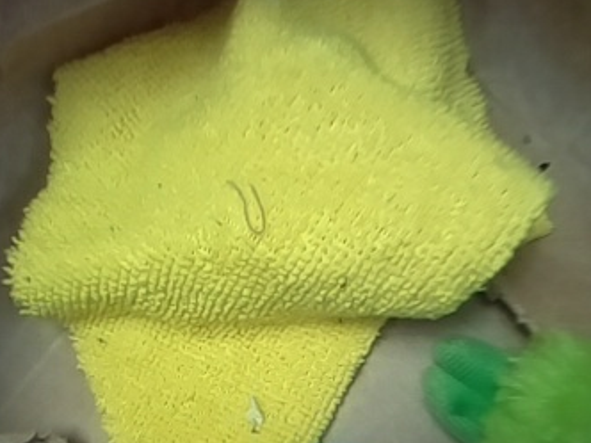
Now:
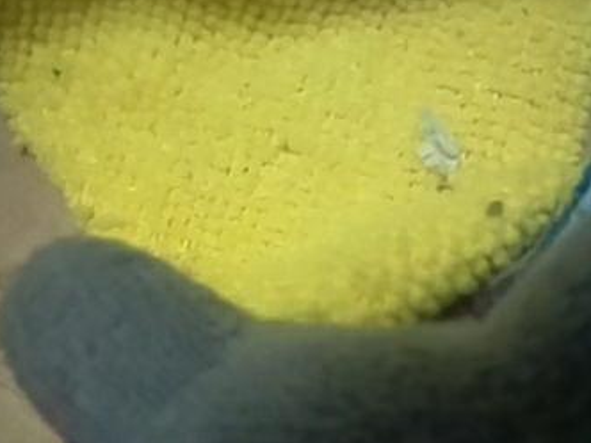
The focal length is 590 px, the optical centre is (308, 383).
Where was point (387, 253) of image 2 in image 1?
out of view
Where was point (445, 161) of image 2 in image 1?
[264, 411]
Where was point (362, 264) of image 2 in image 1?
out of view
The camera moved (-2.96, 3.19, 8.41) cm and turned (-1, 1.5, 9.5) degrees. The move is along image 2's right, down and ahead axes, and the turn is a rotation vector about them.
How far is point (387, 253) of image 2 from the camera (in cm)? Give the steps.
In image 1: out of view, so can't triangulate
Depth by eye ≈ 6.0 cm
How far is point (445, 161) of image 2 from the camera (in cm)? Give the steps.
In image 1: (264, 411)
Lens distortion: small
With the camera's turn undone = (264, 411) rotated by (1, -1.5, -9.5) degrees = (253, 409)
Shift in y = 409 - 161 = 248 px
Pixels from centre = 409 - 383 = 26 px
Depth = (focal length · move down - pixels from centre · move ahead) / shift = (590 · 3.19 - 26 · 8.41) / 248 = (1882.1 - 218.66) / 248 = 1663.44 / 248 = 6.7 cm
